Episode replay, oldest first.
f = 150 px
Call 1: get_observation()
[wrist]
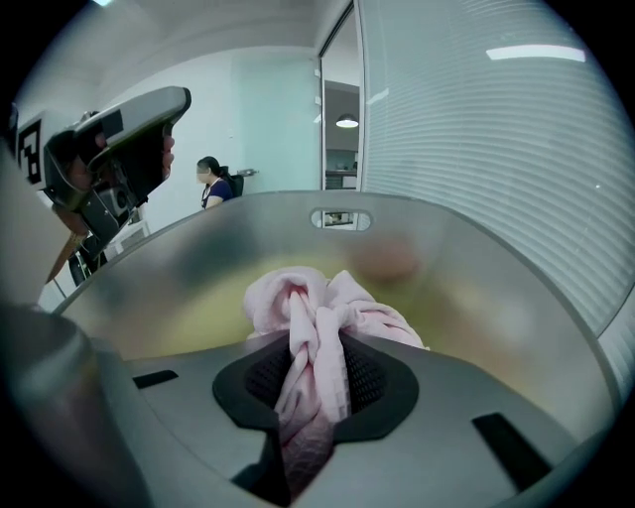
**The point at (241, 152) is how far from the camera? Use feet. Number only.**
4.3

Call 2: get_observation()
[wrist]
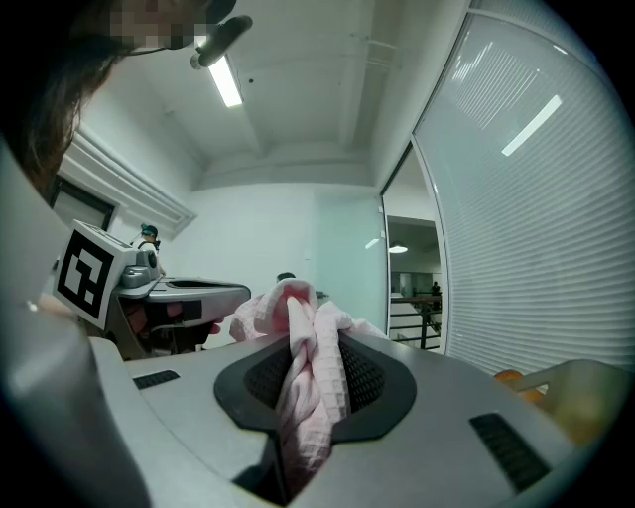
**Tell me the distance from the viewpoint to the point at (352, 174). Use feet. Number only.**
6.9

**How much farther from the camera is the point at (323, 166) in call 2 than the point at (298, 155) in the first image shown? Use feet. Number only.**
2.1

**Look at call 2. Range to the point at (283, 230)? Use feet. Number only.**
6.1

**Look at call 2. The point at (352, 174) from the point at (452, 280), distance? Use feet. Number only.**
6.5

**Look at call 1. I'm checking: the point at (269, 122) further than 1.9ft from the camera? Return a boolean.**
true

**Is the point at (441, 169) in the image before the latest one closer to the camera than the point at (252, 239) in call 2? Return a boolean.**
true

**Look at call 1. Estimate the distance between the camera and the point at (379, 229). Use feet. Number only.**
0.6

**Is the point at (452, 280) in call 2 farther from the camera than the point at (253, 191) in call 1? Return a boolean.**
false

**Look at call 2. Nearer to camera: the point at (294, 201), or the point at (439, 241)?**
point at (439, 241)

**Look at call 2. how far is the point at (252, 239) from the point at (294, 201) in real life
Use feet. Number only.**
2.5

